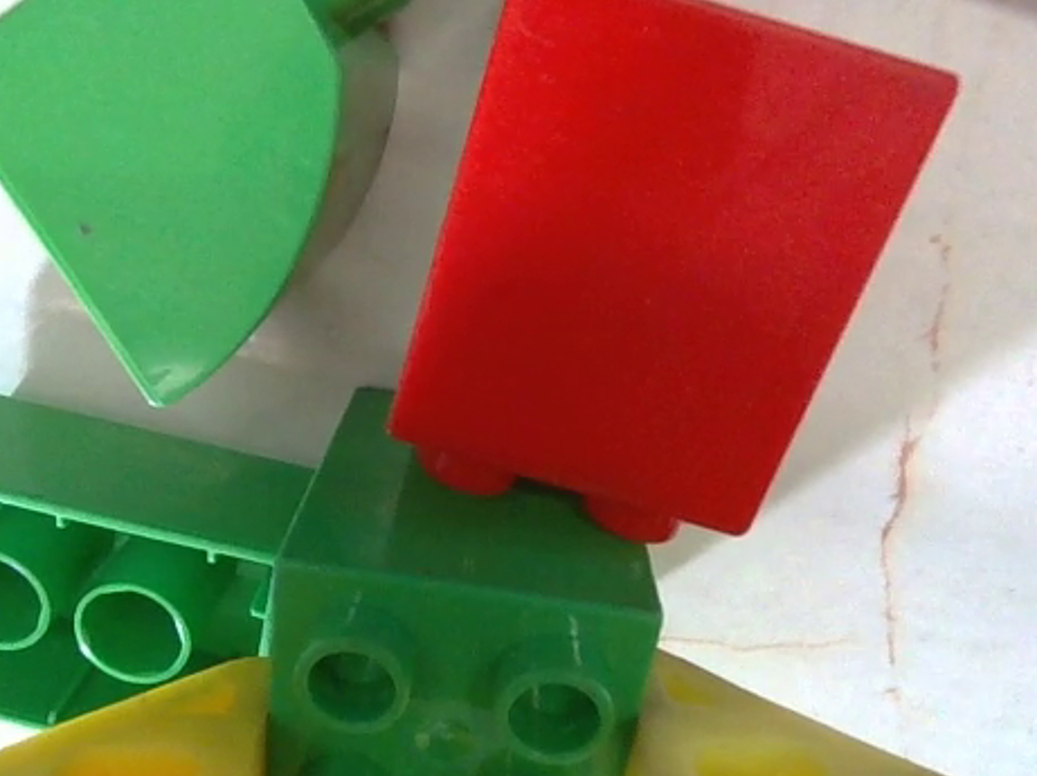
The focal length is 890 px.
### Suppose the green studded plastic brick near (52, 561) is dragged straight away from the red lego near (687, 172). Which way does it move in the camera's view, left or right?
Left

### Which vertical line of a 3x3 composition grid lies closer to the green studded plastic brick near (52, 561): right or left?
Left

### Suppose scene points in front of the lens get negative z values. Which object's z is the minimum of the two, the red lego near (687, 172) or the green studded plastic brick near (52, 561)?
The green studded plastic brick

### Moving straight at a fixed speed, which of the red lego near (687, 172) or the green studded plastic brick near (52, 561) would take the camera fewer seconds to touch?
The red lego

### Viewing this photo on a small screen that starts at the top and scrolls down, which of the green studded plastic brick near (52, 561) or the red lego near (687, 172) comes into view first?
The red lego

